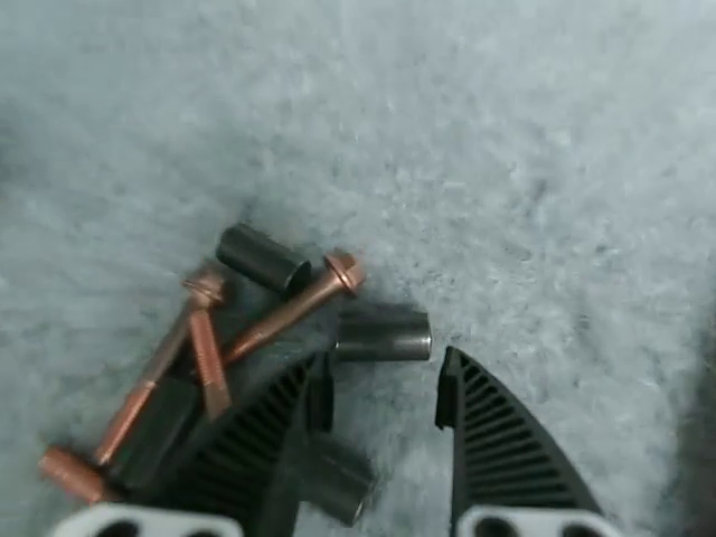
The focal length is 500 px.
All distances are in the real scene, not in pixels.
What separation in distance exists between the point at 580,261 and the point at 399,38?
5.98 inches

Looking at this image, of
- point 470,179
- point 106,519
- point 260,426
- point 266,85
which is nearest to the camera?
point 106,519

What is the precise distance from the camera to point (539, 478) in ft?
0.285

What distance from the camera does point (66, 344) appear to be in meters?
0.192

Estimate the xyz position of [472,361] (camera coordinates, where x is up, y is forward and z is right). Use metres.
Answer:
(-0.023, 0.122, 0.025)

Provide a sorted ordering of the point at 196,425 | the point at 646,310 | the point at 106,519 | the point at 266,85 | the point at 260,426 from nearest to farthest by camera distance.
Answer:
1. the point at 106,519
2. the point at 260,426
3. the point at 196,425
4. the point at 646,310
5. the point at 266,85

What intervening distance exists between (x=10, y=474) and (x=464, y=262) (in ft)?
0.594

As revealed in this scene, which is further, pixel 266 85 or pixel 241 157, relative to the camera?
pixel 266 85

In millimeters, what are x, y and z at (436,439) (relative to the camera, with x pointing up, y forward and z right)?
(-59, 176, 23)

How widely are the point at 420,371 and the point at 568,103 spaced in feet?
0.509

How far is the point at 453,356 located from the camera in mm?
126

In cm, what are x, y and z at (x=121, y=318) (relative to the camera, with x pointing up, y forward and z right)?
(-1.9, 19.6, -9.7)

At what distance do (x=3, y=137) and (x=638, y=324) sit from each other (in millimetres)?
292

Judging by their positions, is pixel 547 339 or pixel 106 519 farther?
pixel 547 339

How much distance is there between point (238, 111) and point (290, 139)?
0.031 metres

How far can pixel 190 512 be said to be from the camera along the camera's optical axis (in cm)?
7.1

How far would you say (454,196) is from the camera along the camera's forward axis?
22.2 centimetres

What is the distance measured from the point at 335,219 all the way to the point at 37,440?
13.6 centimetres

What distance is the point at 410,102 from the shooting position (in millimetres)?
248

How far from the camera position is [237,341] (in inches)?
7.25

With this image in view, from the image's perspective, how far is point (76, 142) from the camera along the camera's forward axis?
0.236 m

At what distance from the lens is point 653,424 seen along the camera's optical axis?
178 mm
